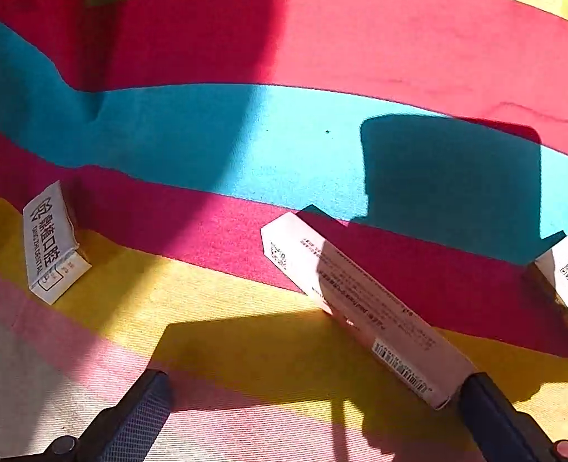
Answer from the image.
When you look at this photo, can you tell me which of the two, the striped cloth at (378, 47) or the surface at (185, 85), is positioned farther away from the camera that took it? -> The surface at (185, 85)
